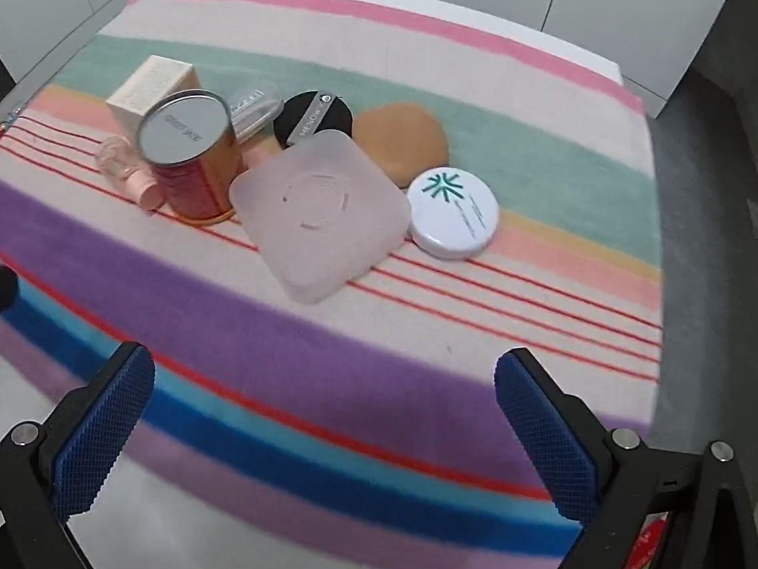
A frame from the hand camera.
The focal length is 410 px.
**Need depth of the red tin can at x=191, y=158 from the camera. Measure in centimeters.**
The red tin can at x=191, y=158 sits about 19.7 centimeters away.

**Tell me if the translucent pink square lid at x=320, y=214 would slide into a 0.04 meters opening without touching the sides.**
No.

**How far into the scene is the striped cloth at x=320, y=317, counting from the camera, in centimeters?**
Close to 21.5 centimeters.

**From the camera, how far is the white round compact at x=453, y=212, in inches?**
8.9 inches.

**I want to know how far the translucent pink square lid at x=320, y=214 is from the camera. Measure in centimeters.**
That's 21.9 centimeters.

